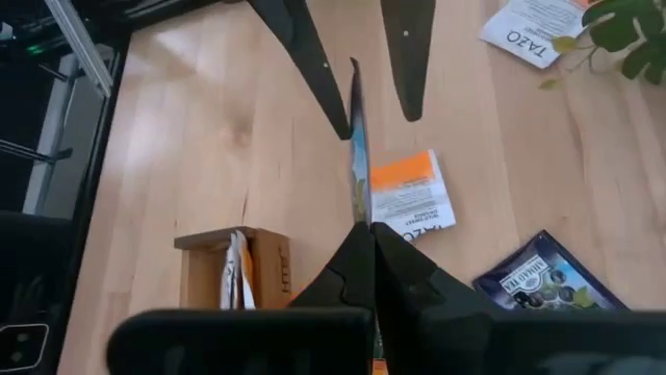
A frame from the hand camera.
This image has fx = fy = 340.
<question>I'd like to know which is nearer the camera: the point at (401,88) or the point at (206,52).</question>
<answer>point at (401,88)</answer>
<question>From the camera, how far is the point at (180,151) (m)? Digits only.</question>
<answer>0.394</answer>
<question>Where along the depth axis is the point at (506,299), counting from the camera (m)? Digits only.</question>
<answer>0.232</answer>
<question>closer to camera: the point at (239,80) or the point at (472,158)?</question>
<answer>point at (472,158)</answer>
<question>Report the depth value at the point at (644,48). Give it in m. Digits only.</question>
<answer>0.216</answer>
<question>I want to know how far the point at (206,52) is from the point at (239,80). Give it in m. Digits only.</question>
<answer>0.081</answer>
